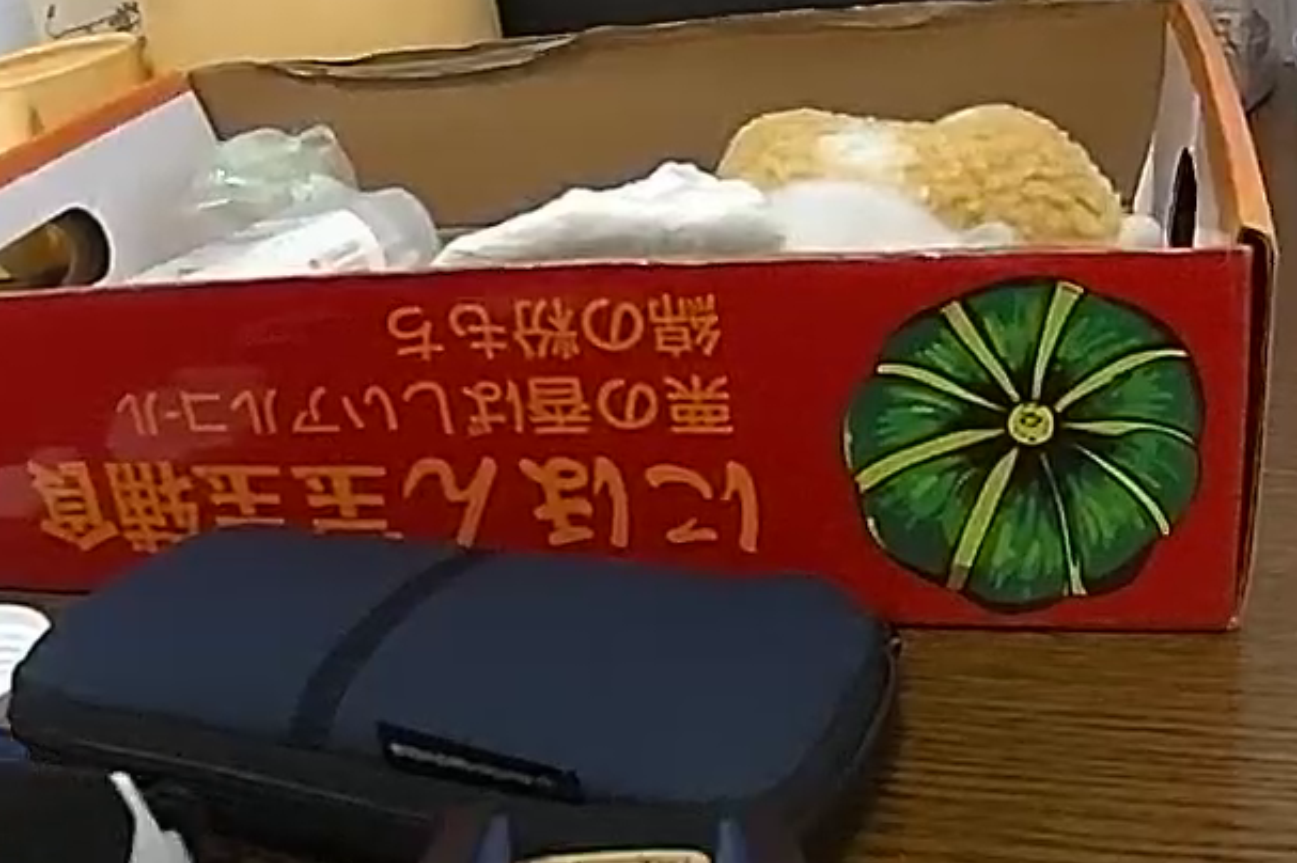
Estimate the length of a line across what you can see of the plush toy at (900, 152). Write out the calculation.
Real size ~ 9.2 cm
Endpoints: (746, 124), (1116, 193)
Apparent size = sqrt((1116 - 746)**2 + (193 - 124)**2) = 376 px
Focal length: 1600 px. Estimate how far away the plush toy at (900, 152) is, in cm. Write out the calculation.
Distance = focal length * real size / apparent size = 1600 * 9.2 / 376 = 39.1 cm
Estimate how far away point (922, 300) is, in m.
0.24
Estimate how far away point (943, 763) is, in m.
0.24
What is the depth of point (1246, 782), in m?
0.22
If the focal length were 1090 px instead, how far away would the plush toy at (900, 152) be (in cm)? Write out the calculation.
Distance = focal length * real size / apparent size = 1090 * 9.2 / 376 = 26.7 cm
